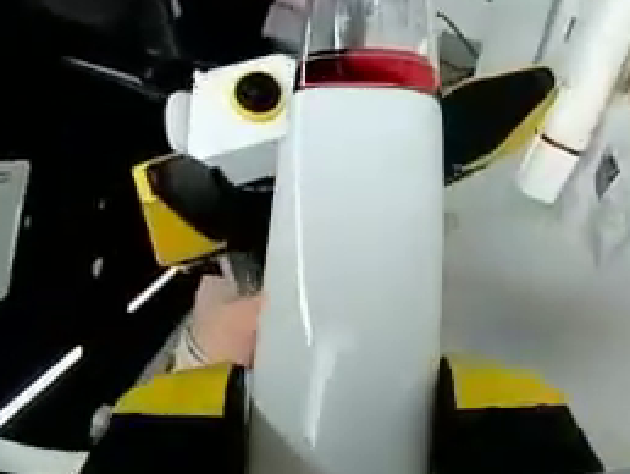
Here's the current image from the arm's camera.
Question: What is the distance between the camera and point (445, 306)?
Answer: It's about 438mm away.

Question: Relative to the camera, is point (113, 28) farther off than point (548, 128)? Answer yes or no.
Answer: yes

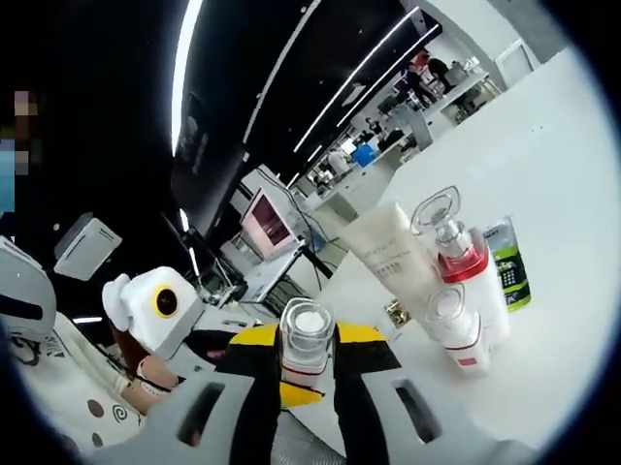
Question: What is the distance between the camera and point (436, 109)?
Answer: It's about 1638mm away.

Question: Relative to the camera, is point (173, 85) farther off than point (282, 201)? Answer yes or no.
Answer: no

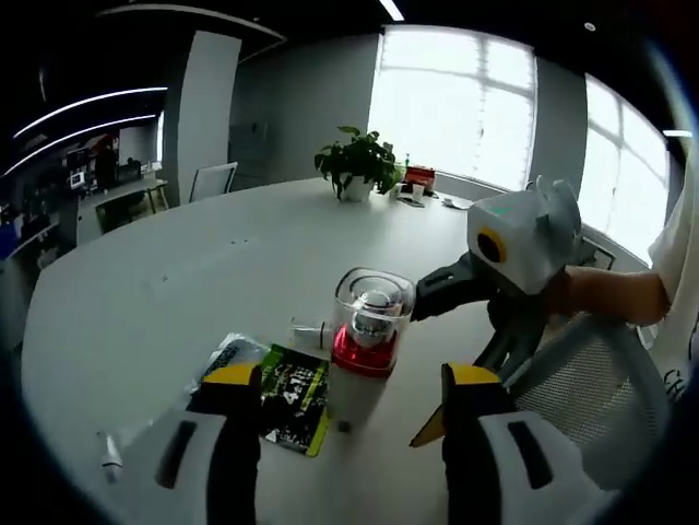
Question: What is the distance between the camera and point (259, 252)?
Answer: It's about 487mm away.

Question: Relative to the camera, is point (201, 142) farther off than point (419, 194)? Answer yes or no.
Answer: yes

